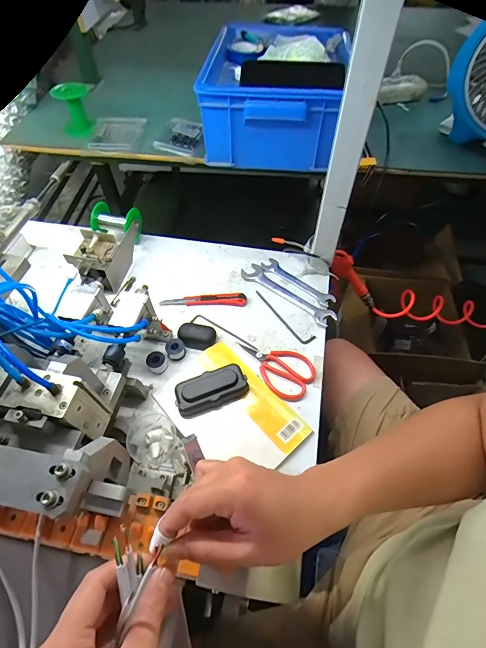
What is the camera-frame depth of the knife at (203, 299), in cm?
62.5
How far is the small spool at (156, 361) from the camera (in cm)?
54.5
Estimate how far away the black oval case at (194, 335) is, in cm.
56.9
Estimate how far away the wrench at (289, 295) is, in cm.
62.8
